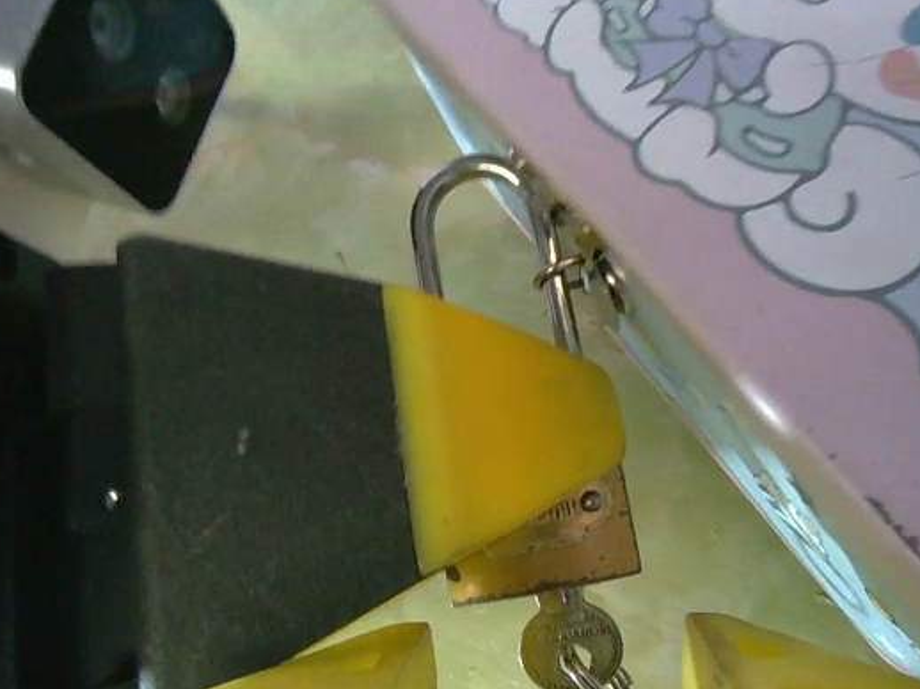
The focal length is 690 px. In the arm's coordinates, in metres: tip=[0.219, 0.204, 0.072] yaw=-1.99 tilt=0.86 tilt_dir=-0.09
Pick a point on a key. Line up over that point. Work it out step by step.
Key: pixel (569, 627)
Spot straight below the gripper: (591, 650)
Offset right in the image: about -0.003 m
Offset up in the image: about 0.004 m
Image right, in the arm's axes = (cos(yaw), sin(yaw)) = (cos(-1.99), sin(-1.99)) = (-0.407, -0.913)
Image up, in the arm's axes = (-sin(yaw), cos(yaw)) = (0.913, -0.407)
Move = offset right * image right + offset up * image up = -0.003 * (-0.407, -0.913) + 0.004 * (0.913, -0.407) = (0.005, 0.001) m
Target = tip + move = (0.219, 0.204) + (0.005, 0.001) = (0.224, 0.205) m
Distance to move = sqrt(0.005^2 + 0.001^2) = 0.005 m
Already lined up (within 0.02 m)? 0.005 < 0.02, so yes
